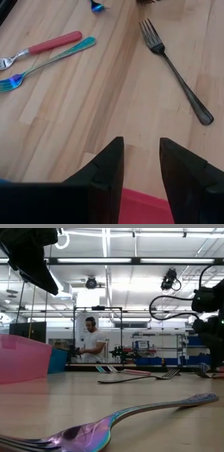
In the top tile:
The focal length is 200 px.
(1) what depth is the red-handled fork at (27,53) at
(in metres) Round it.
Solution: Roughly 0.37 metres from the viewpoint.
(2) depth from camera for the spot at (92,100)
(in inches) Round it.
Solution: Close to 13 inches.
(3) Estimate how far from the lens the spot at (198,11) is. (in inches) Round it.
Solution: The spot at (198,11) sits about 14 inches away.
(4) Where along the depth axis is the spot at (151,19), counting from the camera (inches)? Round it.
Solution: Depth: 14 inches.
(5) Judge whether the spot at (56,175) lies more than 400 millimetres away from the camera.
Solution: no
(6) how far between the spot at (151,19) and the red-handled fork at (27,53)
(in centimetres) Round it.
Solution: It comes to 23 centimetres.
